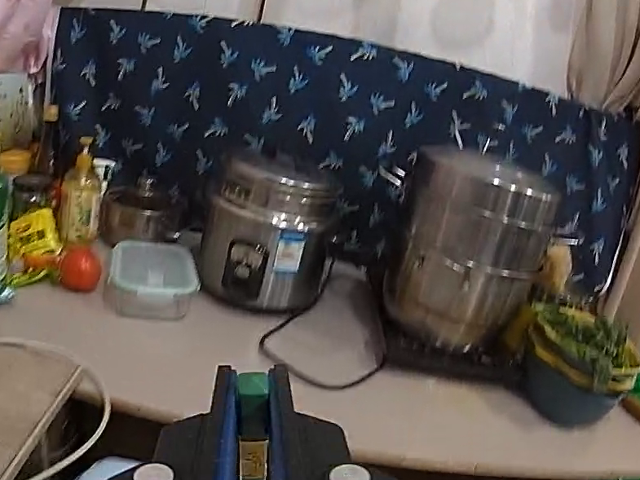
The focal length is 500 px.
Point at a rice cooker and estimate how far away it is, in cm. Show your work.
Position in the image: (271, 214)
Edge pixels: (206, 215), (328, 248)
Size in pixels = √((328 - 206)² + (248 - 215)²) = 126 px
Real size ≈ 22.8 cm
Depth = focal length × real size / size in pixels = 500 × 22.8 / 126 = 90.5 cm
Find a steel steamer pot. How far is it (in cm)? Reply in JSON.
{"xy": [479, 217], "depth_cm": 73.0}
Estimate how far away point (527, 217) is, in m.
0.72
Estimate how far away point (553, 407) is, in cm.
71.9
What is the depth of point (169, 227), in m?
1.05
